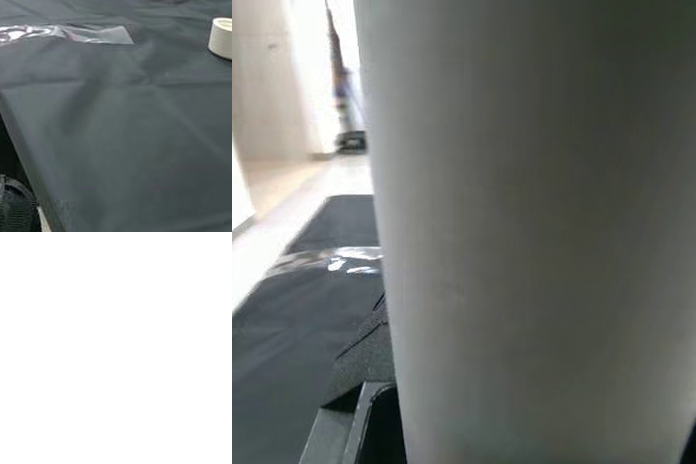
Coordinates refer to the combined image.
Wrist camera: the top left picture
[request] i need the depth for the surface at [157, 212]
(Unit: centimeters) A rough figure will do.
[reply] roughly 27 cm
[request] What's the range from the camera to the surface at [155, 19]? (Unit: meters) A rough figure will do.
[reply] roughly 0.62 m
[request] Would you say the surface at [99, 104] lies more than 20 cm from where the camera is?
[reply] yes
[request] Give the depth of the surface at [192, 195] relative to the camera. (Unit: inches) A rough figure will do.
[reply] roughly 11 in
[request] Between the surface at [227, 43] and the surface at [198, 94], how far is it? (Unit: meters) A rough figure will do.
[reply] roughly 0.14 m
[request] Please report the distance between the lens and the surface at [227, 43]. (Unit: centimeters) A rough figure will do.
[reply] roughly 54 cm
